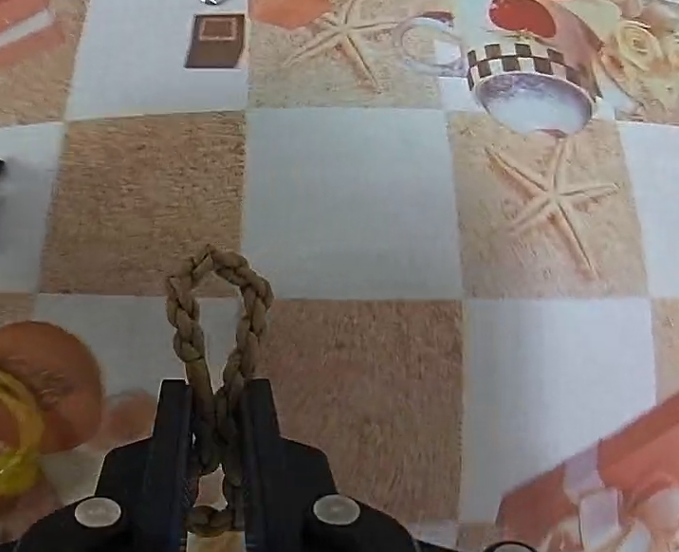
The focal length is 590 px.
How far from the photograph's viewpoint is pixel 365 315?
0.171 metres

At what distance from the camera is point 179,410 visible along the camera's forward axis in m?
0.102

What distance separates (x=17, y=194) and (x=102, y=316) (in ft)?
0.187

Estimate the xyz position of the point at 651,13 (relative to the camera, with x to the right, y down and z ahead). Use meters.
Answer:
(0.140, -0.106, 0.207)

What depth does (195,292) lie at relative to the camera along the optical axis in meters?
0.170

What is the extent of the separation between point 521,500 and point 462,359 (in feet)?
0.150

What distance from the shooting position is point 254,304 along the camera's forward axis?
0.443 ft

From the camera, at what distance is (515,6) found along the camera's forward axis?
0.203 m

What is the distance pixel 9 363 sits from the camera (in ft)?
0.534

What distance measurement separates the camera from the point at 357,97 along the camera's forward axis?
19.0 cm

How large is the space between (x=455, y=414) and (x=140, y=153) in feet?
0.425

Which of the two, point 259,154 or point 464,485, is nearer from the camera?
point 464,485

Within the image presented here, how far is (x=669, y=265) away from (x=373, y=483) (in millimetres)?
121

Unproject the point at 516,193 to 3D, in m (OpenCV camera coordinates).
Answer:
(0.058, -0.025, 0.182)

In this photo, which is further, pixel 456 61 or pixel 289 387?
pixel 456 61

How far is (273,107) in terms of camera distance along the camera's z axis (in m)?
0.189

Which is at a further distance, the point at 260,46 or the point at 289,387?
the point at 260,46

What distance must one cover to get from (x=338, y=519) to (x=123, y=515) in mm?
29

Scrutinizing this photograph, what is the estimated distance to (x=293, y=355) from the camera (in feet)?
0.547

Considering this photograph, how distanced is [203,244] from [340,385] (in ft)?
0.195

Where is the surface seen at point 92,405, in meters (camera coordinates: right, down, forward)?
(-0.072, 0.040, 0.160)
